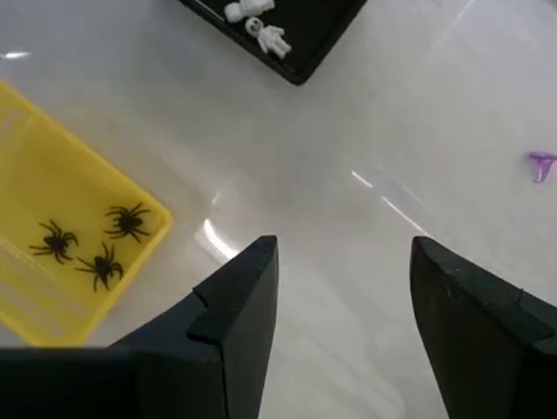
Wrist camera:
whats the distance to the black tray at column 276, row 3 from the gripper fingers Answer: Around 253 mm.
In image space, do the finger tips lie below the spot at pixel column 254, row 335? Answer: No.
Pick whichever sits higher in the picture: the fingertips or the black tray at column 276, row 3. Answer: The black tray at column 276, row 3.
